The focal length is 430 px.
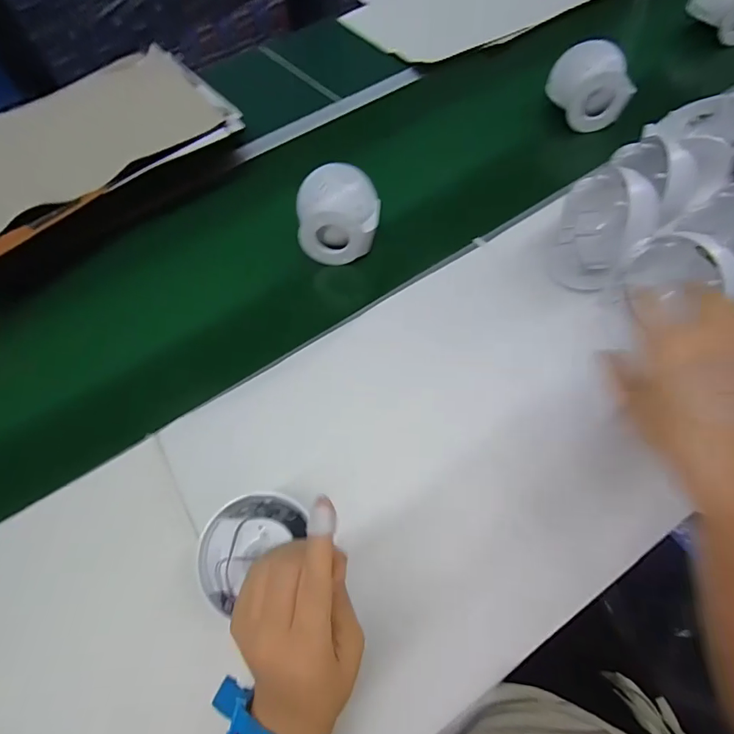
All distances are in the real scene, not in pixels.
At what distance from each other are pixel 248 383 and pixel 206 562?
202 mm

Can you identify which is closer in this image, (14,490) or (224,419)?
(224,419)

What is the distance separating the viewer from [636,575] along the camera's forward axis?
605 millimetres

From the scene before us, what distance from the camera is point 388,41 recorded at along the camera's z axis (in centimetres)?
107.4

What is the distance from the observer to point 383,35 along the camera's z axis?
1.060 m

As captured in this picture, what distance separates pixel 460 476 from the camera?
0.470 metres

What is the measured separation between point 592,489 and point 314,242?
1.420 ft

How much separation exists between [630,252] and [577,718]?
44.5cm

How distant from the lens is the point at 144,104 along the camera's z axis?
34.77 inches

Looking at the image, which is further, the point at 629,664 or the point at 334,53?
the point at 334,53

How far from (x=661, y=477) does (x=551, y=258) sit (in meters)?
0.295

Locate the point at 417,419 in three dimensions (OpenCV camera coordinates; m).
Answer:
(0.058, 0.060, 0.497)

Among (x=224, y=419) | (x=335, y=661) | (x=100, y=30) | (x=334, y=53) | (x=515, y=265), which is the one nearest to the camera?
(x=335, y=661)

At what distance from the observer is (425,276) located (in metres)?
0.566

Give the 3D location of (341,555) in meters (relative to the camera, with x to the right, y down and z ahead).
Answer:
(-0.015, 0.110, 0.252)

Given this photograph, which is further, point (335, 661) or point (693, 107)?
point (693, 107)

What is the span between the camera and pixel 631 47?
110.3cm

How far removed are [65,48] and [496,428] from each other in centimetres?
196.7

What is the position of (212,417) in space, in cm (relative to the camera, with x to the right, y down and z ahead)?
(-17.1, 5.6, 47.8)

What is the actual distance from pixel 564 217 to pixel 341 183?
0.292 metres

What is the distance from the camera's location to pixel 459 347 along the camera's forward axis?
1.697ft

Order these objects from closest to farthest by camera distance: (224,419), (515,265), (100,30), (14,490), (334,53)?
1. (224,419)
2. (515,265)
3. (14,490)
4. (334,53)
5. (100,30)

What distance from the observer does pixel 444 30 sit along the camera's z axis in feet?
3.538
